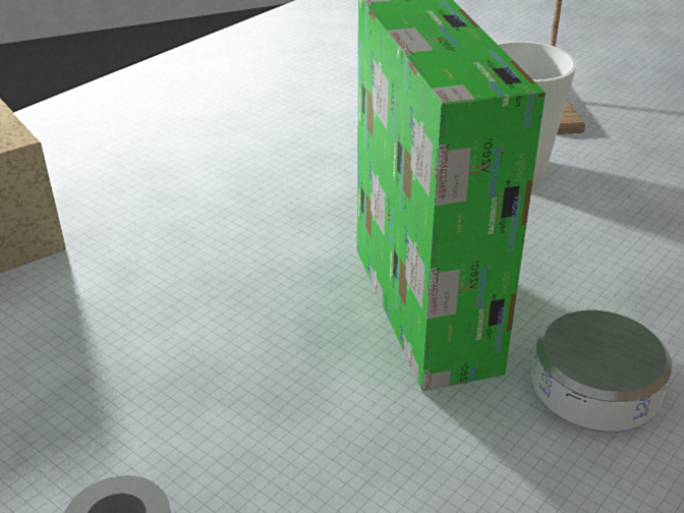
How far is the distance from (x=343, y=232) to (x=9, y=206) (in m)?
0.254

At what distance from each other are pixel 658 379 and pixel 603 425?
0.044 meters

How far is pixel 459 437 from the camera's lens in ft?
1.781

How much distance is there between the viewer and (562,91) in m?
0.723

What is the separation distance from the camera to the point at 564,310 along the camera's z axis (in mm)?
640

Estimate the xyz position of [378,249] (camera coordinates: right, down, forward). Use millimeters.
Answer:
(26, -5, 631)

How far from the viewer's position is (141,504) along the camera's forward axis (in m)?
0.486

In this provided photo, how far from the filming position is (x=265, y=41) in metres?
1.044

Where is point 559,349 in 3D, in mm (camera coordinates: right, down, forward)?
(138, 59, 555)

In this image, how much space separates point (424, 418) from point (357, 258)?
17.7 cm

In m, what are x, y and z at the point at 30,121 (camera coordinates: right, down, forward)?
(-0.307, -0.133, 0.881)

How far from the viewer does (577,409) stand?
537 millimetres

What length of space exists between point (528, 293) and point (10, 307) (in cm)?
38.0

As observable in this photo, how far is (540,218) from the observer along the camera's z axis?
0.739 meters

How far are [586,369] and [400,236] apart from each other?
0.471 feet

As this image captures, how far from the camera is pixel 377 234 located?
0.627 metres

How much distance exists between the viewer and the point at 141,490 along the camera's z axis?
1.607ft
